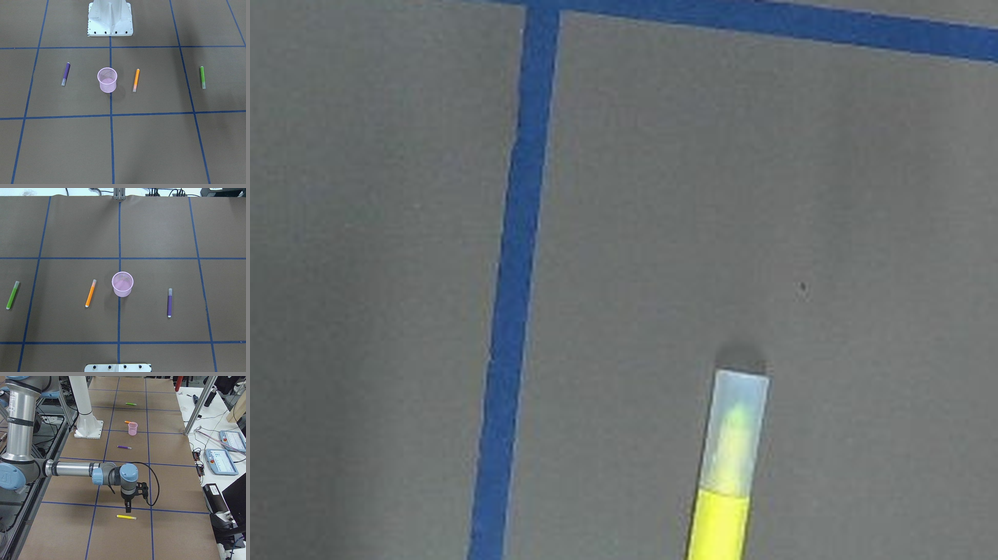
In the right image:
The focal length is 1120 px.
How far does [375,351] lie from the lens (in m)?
0.327

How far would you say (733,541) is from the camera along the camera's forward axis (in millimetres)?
334

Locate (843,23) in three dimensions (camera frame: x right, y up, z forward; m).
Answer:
(0.065, 0.077, 0.338)

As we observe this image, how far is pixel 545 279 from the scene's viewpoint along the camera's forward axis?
0.331 metres

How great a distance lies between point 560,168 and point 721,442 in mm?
94

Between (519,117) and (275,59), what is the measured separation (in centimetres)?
7.2

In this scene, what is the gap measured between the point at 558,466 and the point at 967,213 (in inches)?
5.69

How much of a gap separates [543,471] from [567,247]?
0.067 m

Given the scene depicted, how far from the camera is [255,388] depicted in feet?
1.062

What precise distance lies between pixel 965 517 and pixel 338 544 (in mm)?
187

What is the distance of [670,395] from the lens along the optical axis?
0.333 meters

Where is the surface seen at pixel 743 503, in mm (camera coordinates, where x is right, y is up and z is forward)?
(36, -67, 334)

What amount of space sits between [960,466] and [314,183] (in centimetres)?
21.0

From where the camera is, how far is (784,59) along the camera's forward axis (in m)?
0.336

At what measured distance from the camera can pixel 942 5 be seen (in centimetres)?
34.1

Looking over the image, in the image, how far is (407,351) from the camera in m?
0.327

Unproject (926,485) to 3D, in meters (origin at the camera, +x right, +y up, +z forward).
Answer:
(0.092, -0.062, 0.339)

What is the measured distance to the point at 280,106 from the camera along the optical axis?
0.325 m
